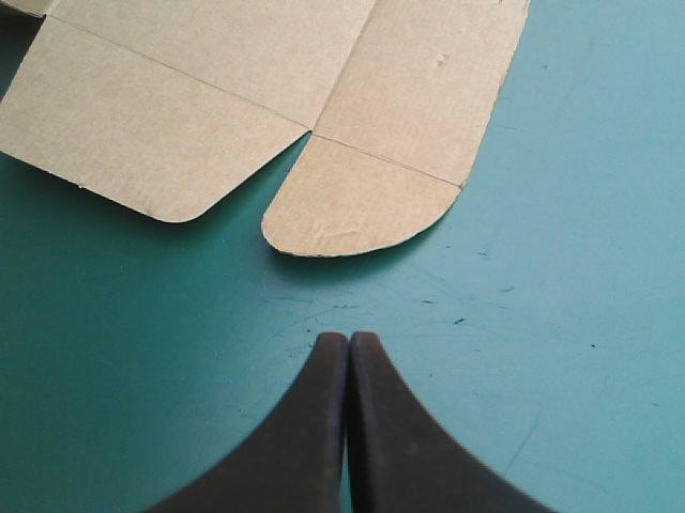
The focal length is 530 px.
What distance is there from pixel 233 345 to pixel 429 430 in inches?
7.17

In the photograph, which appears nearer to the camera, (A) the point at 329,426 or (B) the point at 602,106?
(A) the point at 329,426

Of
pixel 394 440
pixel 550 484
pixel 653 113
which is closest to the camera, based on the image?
pixel 394 440

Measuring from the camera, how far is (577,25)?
330 millimetres

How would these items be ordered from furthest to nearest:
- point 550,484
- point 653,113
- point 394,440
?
point 653,113 → point 550,484 → point 394,440

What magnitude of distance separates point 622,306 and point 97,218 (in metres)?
0.266

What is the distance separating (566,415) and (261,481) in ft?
0.669

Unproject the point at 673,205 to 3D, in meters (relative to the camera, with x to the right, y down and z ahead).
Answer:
(0.172, -0.013, 0.276)

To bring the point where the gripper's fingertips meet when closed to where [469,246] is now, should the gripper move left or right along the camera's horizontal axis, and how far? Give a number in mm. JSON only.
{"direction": "right", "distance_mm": 63}

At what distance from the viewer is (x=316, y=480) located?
0.216 feet

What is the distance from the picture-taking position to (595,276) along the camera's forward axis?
0.259 m

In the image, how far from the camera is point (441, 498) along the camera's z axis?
0.062 m

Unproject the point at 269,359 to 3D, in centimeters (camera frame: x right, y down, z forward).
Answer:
(-3.3, 5.9, 24.6)

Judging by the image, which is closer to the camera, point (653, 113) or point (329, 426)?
point (329, 426)

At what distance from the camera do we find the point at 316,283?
0.858 ft

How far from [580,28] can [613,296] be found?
0.574ft

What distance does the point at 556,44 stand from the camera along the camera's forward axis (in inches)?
12.78

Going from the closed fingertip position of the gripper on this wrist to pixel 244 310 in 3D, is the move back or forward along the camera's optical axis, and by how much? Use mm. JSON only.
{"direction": "forward", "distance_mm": 134}

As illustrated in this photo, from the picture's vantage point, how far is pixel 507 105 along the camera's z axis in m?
0.305

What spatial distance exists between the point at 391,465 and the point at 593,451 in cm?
19.5

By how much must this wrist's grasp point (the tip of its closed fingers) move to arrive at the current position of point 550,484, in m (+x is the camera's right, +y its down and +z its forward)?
(0.085, 0.073, 0.098)

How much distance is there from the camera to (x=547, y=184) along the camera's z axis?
282mm

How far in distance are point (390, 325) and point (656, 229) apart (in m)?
0.145

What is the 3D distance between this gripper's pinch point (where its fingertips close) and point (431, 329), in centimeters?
13.4

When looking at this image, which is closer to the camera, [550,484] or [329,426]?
[329,426]

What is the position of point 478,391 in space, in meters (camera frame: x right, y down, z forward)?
(0.061, 0.071, 0.236)

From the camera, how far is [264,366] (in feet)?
0.802
